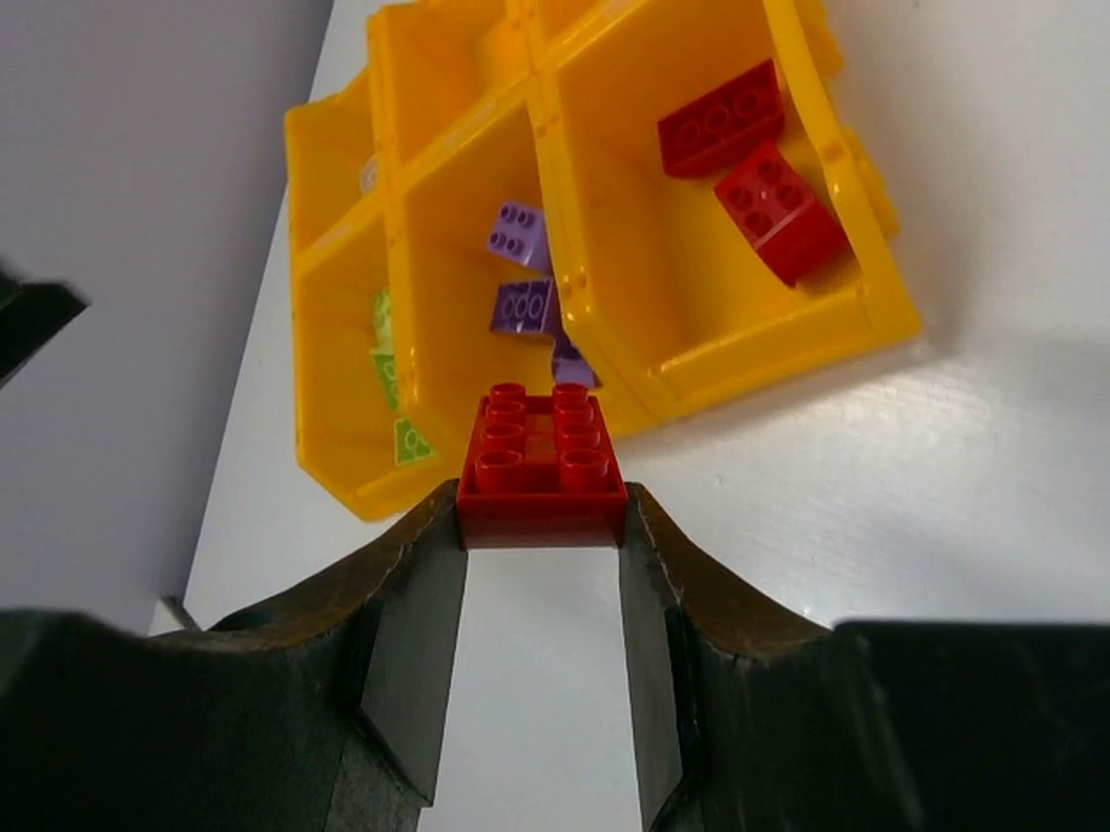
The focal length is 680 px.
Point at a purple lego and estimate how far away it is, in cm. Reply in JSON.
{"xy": [526, 311], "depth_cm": 39.0}
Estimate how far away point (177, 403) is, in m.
0.702
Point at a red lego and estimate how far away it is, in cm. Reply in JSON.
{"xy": [715, 130], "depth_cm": 32.6}
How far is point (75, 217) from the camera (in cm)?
60.3
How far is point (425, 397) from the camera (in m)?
0.364
